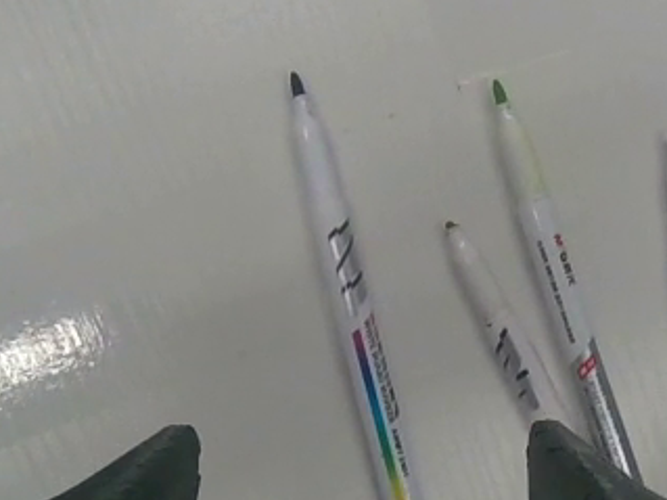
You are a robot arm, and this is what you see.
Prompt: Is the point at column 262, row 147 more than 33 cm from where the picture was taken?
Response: no

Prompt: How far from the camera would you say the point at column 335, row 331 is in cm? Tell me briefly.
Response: 22.6 cm or so.

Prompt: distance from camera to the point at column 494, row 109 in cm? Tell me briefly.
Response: Close to 23.4 cm.

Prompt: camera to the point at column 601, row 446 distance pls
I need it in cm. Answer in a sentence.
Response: I'd say 22.9 cm.

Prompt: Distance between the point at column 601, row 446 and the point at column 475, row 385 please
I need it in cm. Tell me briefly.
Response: About 4.2 cm.

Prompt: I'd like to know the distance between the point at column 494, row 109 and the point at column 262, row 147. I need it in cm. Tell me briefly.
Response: ~6.7 cm

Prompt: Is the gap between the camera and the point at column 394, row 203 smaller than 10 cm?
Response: no

